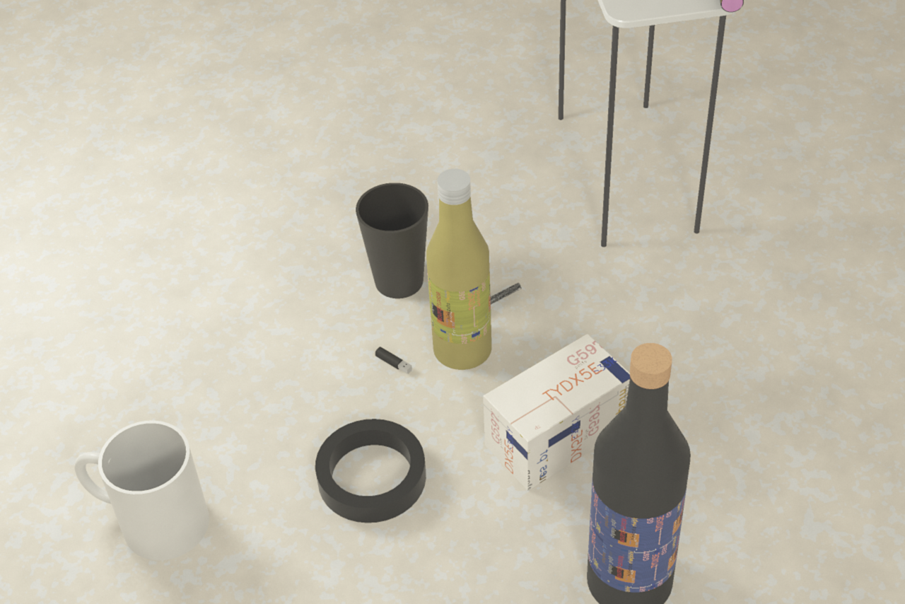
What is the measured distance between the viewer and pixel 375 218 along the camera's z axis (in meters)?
1.479

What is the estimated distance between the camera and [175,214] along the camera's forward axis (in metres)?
1.599

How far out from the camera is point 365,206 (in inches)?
57.33

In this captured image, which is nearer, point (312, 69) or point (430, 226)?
point (430, 226)

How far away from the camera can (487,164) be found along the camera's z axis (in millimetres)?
1636

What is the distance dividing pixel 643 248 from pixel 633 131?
0.638 ft

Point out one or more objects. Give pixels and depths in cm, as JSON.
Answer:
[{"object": "box", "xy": [554, 410], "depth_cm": 129.1}]

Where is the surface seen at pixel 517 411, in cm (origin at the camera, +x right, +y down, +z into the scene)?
(5.9, 10.0, 129.1)

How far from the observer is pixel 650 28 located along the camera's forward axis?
160.9 centimetres

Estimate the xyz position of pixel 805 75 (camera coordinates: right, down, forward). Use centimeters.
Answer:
(42.9, -27.5, 172.3)

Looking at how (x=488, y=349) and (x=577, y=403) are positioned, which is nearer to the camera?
(x=577, y=403)

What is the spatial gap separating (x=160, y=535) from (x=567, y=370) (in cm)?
39.8

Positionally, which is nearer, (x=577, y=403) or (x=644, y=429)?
(x=644, y=429)

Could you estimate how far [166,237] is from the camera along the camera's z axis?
1575mm

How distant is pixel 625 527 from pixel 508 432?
195mm

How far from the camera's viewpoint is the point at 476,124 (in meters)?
1.685

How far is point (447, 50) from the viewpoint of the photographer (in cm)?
178.4

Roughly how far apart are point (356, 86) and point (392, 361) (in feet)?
1.498
